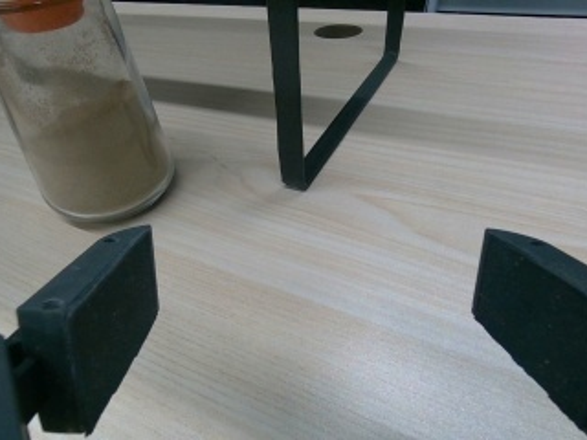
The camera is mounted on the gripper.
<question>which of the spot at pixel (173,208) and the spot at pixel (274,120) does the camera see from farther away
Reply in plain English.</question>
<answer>The spot at pixel (274,120) is further.</answer>
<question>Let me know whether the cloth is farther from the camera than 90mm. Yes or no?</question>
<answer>I'd need a view that shows the cloth, and this one doesn't.</answer>
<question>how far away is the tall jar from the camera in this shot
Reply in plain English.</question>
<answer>I'd say 128mm.</answer>
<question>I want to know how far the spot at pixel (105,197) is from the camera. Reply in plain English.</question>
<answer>Roughly 145mm.</answer>
